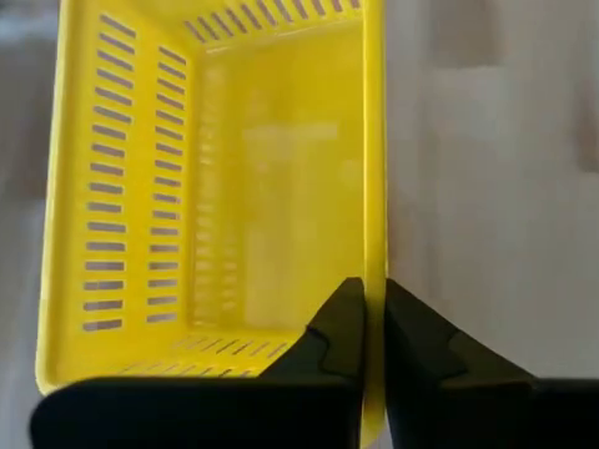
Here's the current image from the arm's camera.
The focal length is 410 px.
- Estimate the real-world distance between the spot at pixel (238, 196) and the spot at pixel (583, 164). Answer in centimetres.
- 17.3 cm
- Estimate the real-world distance between the spot at pixel (347, 166) and the spot at pixel (572, 363). Answer in centimetres.
- 13.7 cm
- Estimate the real-world distance between the spot at pixel (257, 21) and the spot at pixel (527, 87). Answer in centimetres.
- 14.6 cm
- What's the depth to the spot at pixel (572, 363) (centimetres)?
- 17.2 cm
- What is the depth value of the spot at pixel (527, 87) (centimetres)?
- 21.0 cm
- what depth is the spot at pixel (347, 166) at
Answer in centimetres.
- 16.6 cm
- Can you tell how far the spot at pixel (559, 90) is from the camera (centimetres)?
- 20.5 cm
- How far does the camera sit from the spot at pixel (257, 21) (centimetres)?
- 18.3 cm
